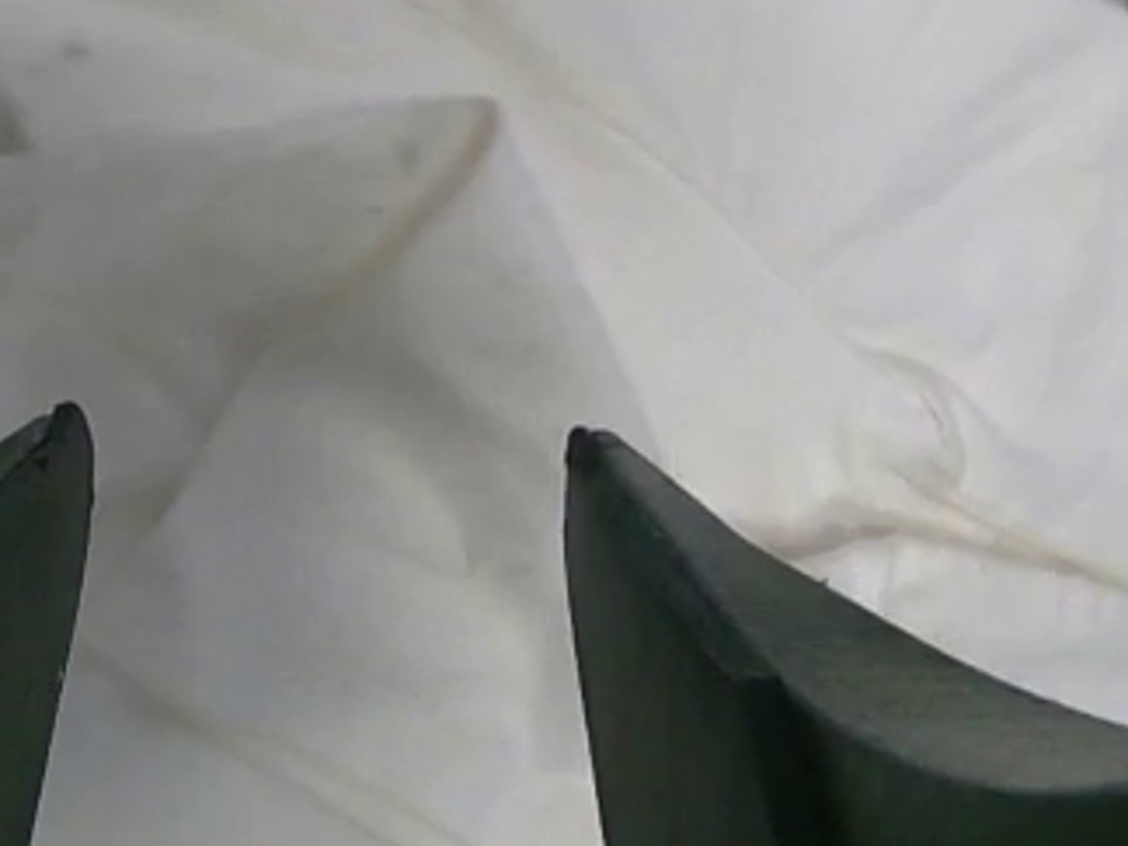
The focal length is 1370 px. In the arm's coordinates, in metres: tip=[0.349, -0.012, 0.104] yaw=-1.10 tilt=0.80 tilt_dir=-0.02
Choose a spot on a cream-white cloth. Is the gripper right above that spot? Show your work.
Cream-white cloth: pixel (489, 71)
Where the gripper would land: (109, 299)
Gap right in the picture ≈ 0.071 m
Gap up in the picture ≈ 0.038 m
Picture right, in the arm's axes = (cos(yaw), sin(yaw)) = (cos(-1.10), sin(-1.10)) = (0.454, -0.891)
Picture up, in the arm's axes = (-sin(yaw), cos(yaw)) = (0.891, 0.454)
Move = gap right × picture right + gap up × picture up = 0.071 × (0.454, -0.891) + 0.038 × (0.891, 0.454) = (0.066, -0.046) m
Target = tip + move = (0.349, -0.012) + (0.066, -0.046) = (0.415, -0.058) m
Length of the move = √(0.066² + (-0.046)²) = 0.080 m
Lined up (within 0.02 m)? 0.080 ≥ 0.02, so no
